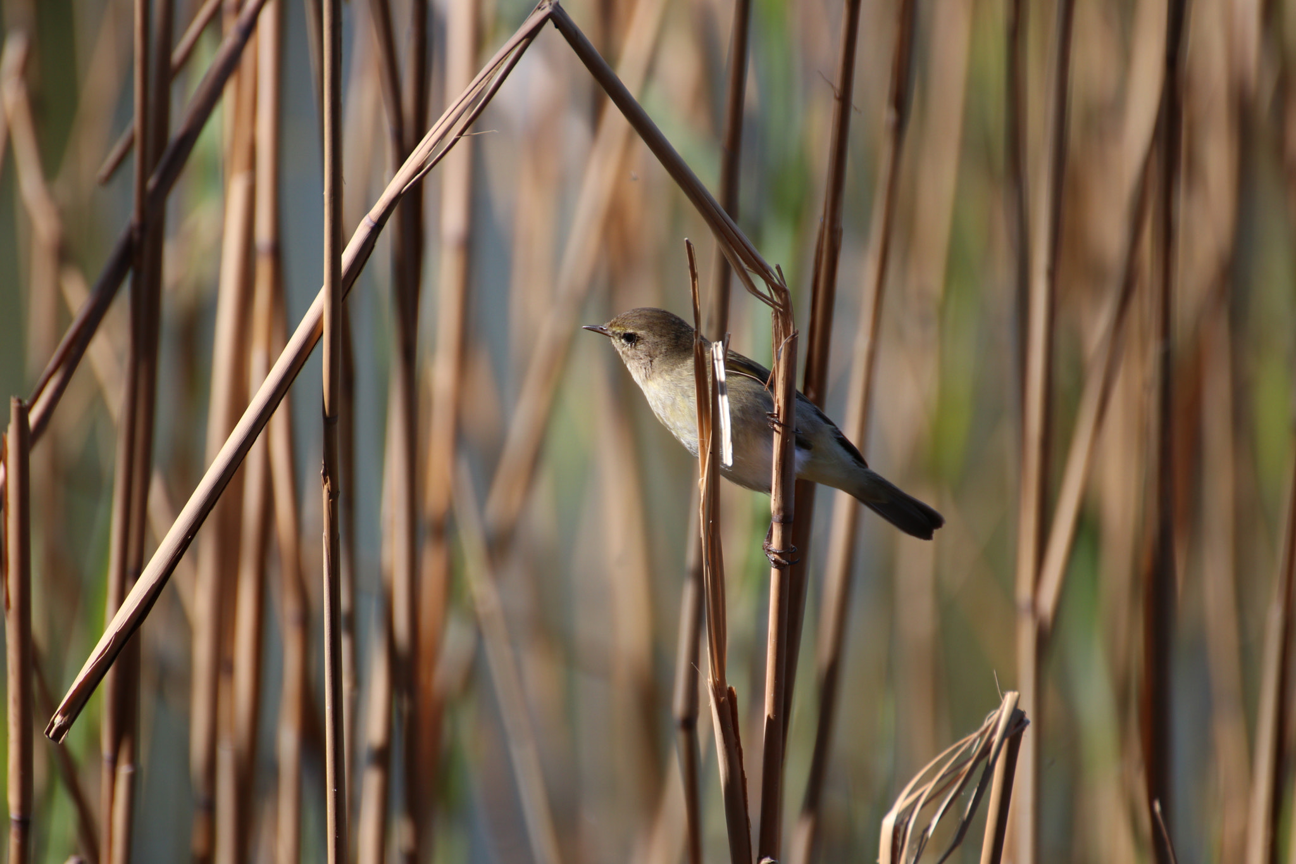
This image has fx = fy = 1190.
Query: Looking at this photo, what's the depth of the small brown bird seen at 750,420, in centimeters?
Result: The small brown bird seen at 750,420 sits about 32.3 cm away.
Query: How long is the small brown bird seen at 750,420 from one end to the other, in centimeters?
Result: Around 11.0 cm long.
